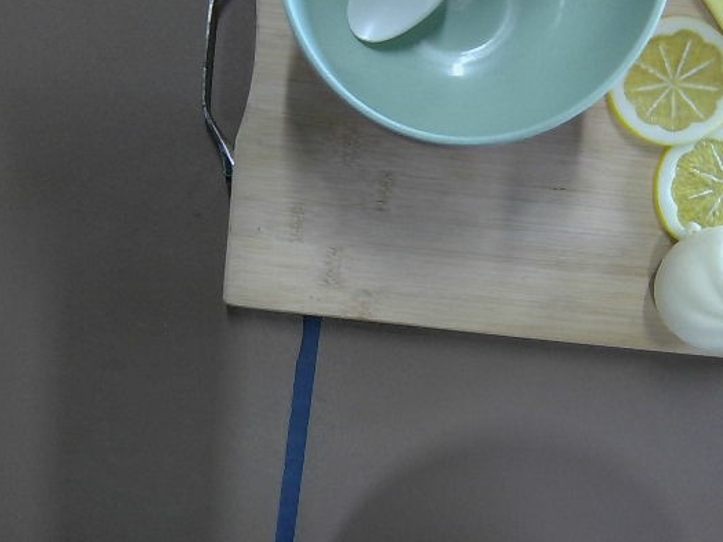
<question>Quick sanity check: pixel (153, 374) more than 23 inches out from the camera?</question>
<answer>no</answer>
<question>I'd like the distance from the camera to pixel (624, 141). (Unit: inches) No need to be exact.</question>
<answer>Pixel (624, 141) sits about 12 inches away.</answer>
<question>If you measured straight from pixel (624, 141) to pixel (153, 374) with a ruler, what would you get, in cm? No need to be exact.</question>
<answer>Looks like 26 centimeters.</answer>
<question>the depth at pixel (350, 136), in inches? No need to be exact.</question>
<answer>It's 12 inches away.</answer>
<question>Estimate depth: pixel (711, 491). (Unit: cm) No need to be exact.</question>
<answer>Roughly 33 centimeters.</answer>
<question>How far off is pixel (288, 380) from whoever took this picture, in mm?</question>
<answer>Roughly 322 millimeters from the viewpoint.</answer>
